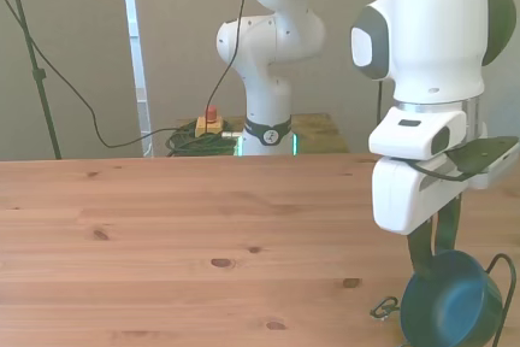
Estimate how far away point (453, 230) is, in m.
0.573
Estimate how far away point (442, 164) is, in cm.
51.0
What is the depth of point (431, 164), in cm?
46.9
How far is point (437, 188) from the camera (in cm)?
50.8
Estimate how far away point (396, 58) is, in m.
0.489
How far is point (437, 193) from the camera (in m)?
0.510
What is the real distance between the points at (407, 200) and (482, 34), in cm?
17.0
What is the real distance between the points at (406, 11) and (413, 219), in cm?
20.6
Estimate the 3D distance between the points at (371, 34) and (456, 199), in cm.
22.0
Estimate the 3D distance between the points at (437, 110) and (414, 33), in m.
0.079
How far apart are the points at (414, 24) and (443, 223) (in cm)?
25.2
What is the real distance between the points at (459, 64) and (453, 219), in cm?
20.1
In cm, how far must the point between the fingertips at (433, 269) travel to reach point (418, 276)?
3.3
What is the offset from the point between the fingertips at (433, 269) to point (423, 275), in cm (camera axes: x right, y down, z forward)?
-2.5, 0.3, -2.5
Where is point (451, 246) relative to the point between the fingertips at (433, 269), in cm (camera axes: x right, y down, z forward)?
2.1, -2.9, -0.3
